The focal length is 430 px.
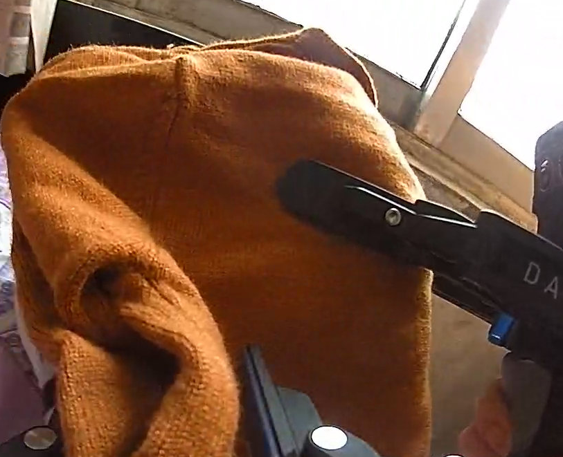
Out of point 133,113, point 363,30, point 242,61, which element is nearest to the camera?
point 133,113

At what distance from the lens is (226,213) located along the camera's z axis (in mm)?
142

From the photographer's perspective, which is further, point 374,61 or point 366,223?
point 374,61

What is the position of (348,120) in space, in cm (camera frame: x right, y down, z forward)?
(2.7, -4.1, 15.9)

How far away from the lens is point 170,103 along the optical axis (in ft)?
0.448

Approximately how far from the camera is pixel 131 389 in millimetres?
81

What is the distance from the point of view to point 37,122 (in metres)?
0.117

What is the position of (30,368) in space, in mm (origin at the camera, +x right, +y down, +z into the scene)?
(-167, 96, 241)

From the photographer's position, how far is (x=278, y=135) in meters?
0.152

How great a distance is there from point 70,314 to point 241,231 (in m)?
0.069

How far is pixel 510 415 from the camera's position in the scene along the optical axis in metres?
0.148

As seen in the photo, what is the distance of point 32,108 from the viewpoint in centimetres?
11.7

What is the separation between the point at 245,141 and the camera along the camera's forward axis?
0.148 metres

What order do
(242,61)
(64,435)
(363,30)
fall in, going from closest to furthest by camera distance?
(64,435), (242,61), (363,30)

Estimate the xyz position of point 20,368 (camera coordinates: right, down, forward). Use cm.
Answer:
(-17.2, 9.5, 23.6)

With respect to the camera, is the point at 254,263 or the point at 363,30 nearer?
the point at 254,263

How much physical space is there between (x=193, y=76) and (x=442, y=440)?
943mm

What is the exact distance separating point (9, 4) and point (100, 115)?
0.358 meters

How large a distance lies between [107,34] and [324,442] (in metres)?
0.574

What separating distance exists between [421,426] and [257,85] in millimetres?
143

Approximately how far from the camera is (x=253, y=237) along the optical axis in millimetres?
144
